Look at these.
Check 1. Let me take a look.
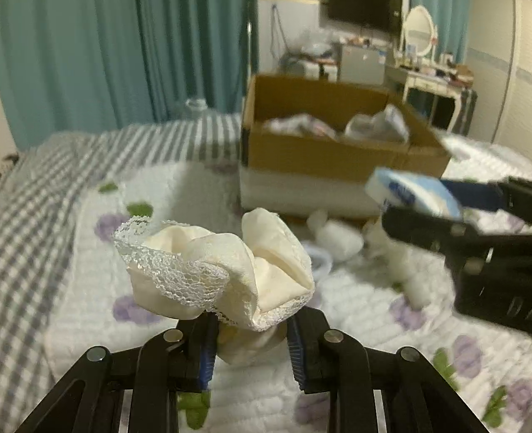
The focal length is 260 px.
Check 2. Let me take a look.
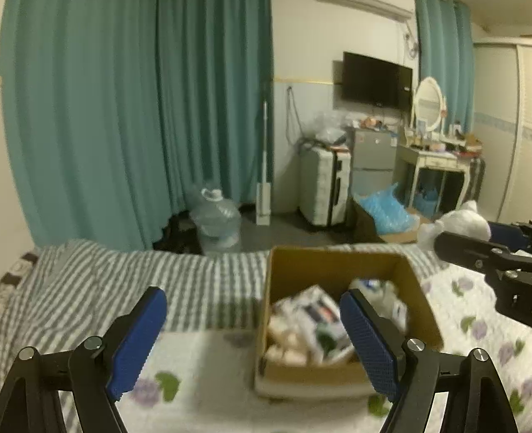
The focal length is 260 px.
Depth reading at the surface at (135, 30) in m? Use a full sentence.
The surface at (135, 30) is at a depth of 1.102 metres.
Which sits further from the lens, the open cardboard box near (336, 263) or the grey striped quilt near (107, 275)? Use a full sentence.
Between the grey striped quilt near (107, 275) and the open cardboard box near (336, 263), the one lying at greater depth is the grey striped quilt.
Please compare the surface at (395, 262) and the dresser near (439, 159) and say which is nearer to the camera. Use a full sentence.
Checking the surface at (395, 262) against the dresser near (439, 159), the one with less depth is the surface at (395, 262).
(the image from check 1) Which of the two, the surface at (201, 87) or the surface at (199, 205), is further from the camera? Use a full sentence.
Comparing how far the surface at (201, 87) and the surface at (199, 205) are from the camera, the farther is the surface at (201, 87).
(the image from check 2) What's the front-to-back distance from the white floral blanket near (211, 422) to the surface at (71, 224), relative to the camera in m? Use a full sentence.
Measured from the camera, the surface at (71, 224) sits behind the white floral blanket near (211, 422) by 0.518 metres.
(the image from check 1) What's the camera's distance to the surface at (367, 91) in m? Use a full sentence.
The distance between the lens and the surface at (367, 91) is 0.328 metres.
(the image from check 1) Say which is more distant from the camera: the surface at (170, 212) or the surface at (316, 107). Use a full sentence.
Of the surface at (170, 212) and the surface at (316, 107), the one farther from the camera is the surface at (316, 107).
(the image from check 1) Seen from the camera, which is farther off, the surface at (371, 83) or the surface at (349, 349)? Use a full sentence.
Comparing the surface at (349, 349) and the surface at (371, 83), the more distant object is the surface at (371, 83).
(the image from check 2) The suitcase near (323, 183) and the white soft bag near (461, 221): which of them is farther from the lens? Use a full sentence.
From the camera's viewpoint, the farther of the suitcase near (323, 183) and the white soft bag near (461, 221) is the suitcase.
